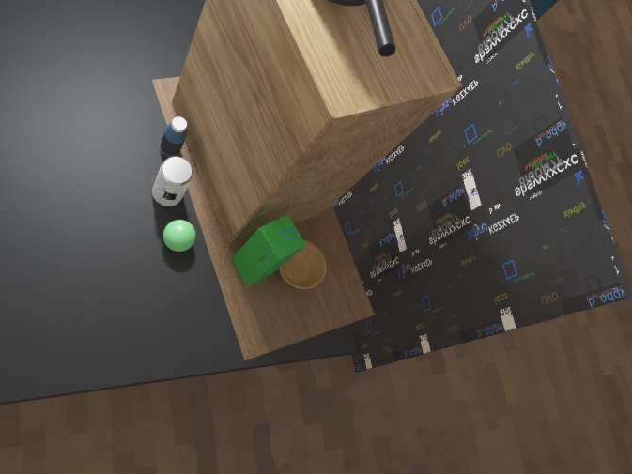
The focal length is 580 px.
Operator: Say how far the ball at pixel [179, 235] is from the bottle at pixel [174, 137].
Robot: Approx. 0.21 m
Operator: Work out how far the can at pixel [172, 180] is from the camera's viewpoint.
Robot: Approx. 1.16 m
Operator: Estimate how far from the lens the ball at pixel [179, 235] is.
Robot: Approx. 1.19 m
Operator: In this image, which is closer: the point at [388, 408] or the box at pixel [268, 250]?
Robot: The box at pixel [268, 250]
Operator: Would you say the point at [299, 270] lies more than 0.9 m from where the camera is?
Robot: Yes
